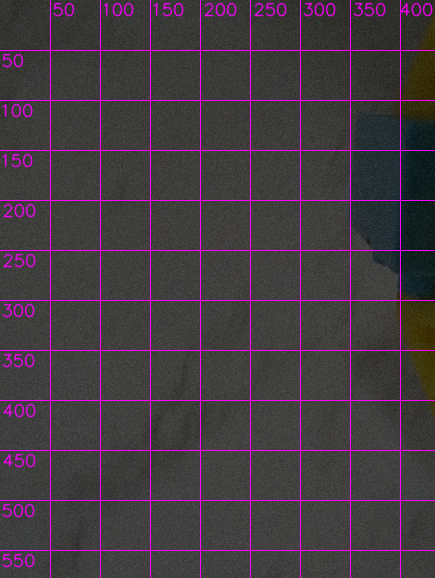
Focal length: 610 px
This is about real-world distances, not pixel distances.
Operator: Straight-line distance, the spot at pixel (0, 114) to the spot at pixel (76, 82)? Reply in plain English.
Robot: About 0.027 m.
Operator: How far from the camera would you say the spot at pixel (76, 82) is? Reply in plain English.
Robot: It's about 0.195 m away.
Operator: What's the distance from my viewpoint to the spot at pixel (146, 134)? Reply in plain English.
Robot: 0.191 m, roughly.
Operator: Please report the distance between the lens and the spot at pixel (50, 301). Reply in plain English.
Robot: The depth is 0.191 m.
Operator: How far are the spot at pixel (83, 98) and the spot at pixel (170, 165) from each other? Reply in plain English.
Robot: Estimated: 0.037 m.
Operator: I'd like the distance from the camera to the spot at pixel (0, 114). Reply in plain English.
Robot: It's about 0.197 m away.
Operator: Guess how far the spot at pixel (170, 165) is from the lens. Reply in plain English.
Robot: Depth: 0.190 m.
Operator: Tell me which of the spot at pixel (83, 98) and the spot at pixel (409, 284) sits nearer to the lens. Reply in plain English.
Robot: Should be the spot at pixel (409, 284).
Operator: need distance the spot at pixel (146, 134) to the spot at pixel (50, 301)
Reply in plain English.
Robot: approx 0.060 m
